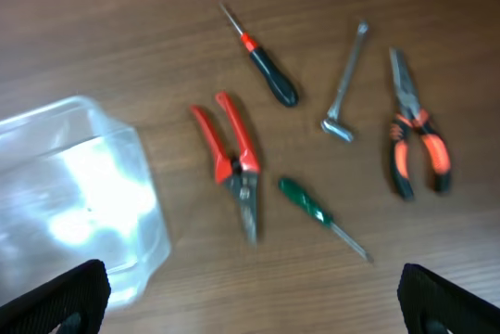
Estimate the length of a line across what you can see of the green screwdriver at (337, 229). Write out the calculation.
Actual size ≈ 13.5 cm
Opposite edges: (279, 179), (371, 258)
Apparent size = √((371 - 279)² + (258 - 179)²) = 121 px
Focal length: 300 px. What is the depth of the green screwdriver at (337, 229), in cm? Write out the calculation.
Depth = focal length × actual size / apparent size = 300 × 13.5 / 121 = 33.5 cm
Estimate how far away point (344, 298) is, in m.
0.333
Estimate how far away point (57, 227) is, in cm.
36.2
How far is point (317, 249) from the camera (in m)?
0.337
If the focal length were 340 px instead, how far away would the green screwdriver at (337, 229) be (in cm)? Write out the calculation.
Depth = focal length × actual size / apparent size = 340 × 13.5 / 121 = 37.9 cm
